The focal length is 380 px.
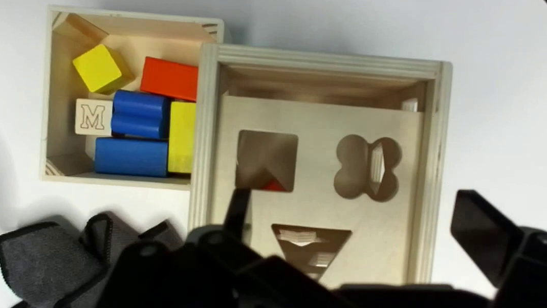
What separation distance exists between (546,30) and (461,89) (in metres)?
0.10

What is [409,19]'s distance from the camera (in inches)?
13.61

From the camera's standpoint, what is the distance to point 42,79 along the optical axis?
346 mm

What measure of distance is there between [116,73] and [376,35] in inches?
9.09

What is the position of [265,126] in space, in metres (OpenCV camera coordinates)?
(-0.004, -0.014, 0.193)

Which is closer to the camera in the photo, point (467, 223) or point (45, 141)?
point (467, 223)

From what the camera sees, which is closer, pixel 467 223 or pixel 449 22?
pixel 467 223

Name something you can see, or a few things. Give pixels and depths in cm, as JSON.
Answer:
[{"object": "low block box", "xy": [134, 15], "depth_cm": 28.5}, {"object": "pierced wooden lid", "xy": [315, 178], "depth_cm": 19.4}, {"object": "lobed blue block", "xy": [138, 113], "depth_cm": 31.1}, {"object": "shape sorter", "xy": [328, 59], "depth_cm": 18.7}, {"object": "oblong yellow block", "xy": [182, 136], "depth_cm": 31.1}, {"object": "yellow cube", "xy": [97, 68], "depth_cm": 31.2}]

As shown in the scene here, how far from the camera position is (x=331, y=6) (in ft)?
1.13

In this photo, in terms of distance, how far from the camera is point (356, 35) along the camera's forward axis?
1.135ft

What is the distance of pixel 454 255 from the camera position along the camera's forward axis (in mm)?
361

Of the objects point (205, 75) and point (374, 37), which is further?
point (374, 37)

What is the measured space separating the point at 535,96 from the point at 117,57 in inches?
15.06

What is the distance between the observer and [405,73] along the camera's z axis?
0.19 meters

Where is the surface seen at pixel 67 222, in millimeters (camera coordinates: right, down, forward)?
(-191, 64, 351)

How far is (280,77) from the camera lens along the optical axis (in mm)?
202

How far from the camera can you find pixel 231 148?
0.629 ft

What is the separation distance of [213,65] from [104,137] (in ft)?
0.58
